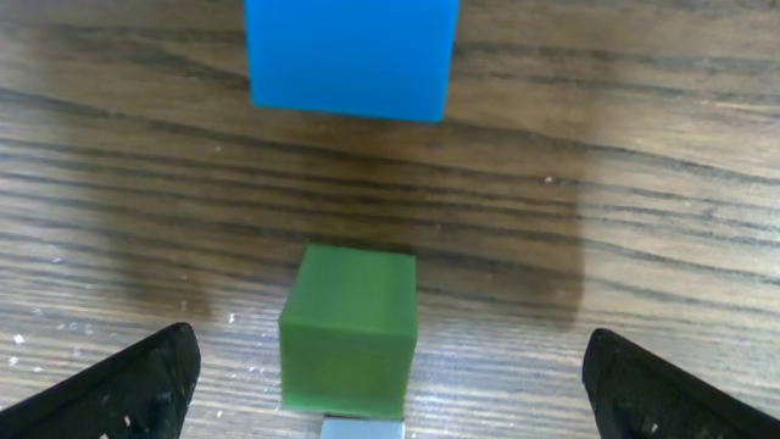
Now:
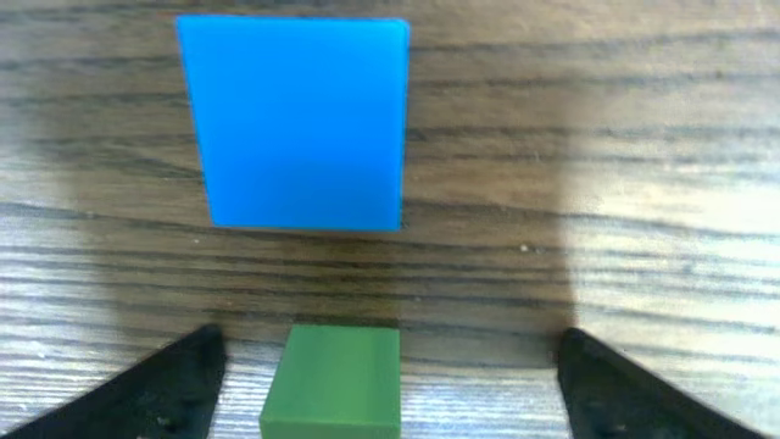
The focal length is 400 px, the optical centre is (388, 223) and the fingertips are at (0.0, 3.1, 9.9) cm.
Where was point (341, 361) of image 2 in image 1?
[359, 279]
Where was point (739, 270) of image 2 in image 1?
[760, 216]
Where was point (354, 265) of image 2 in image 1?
[376, 185]
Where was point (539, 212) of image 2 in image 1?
[568, 142]
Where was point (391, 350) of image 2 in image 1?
[407, 274]
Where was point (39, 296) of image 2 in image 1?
[57, 198]
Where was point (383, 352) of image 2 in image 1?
[399, 274]
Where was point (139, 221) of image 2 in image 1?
[163, 123]
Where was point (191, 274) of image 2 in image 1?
[211, 185]
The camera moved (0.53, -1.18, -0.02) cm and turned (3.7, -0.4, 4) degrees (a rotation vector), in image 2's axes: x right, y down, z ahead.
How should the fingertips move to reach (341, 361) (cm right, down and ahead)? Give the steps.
Match in image 1: (359, 279)
Lens distortion: small
Without the rotation = (359, 279) rotated by (-3.7, 0.4, -4) degrees = (366, 307)
Shift in y = 307 − 361 = -54 px
Pixels from centre = 307 − 223 = 84 px
Depth = (focal length × move down − pixels from centre × move ahead) / shift = (400 × (-1.18) − 84 × (-0.02)) / (-54) = (-472 − (-1.68)) / (-54) = -470.32 / (-54) = 8.7 cm
Right of the camera = (x − centre x) × depth / focal length = (341 − 388) × 8.7 / 400 = -1.0 cm
Down from the camera = (y − centre y) × depth / focal length = (361 − 223) × 8.7 / 400 = 3.0 cm
From the fingertips = (right, down, depth) − fingertips = (-1.0, 3.0, 8.7) − (0.0, 3.1, 9.9) = (-1.0, -0.1, -1.2) cm
Is that point where the fingertips would close? yes
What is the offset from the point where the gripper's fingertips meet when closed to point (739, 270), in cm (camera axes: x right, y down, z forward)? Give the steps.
Match in image 1: (760, 216)
Lens distortion: small
Without the rotation = (760, 216) rotated by (-3.7, 0.4, -4) degrees = (764, 216)
Shift in y = 216 − 270 = -54 px
Pixels from centre = 216 − 223 = -7 px
Depth = (focal length × move down − pixels from centre × move ahead) / shift = (400 × (-1.18) − (-7) × (-0.02)) / (-54) = (-472 − 0.14) / (-54) = -472.14 / (-54) = 8.7 cm
Right of the camera = (x − centre x) × depth / focal length = (739 − 388) × 8.7 / 400 = 7.6 cm
Down from the camera = (y − centre y) × depth / focal length = (270 − 223) × 8.7 / 400 = 1.0 cm
From the fingertips = (right, down, depth) − fingertips = (7.6, 1.0, 8.7) − (0.0, 3.1, 9.9) = (7.6, -2.1, -1.2) cm
Is that point where the fingertips would close? no
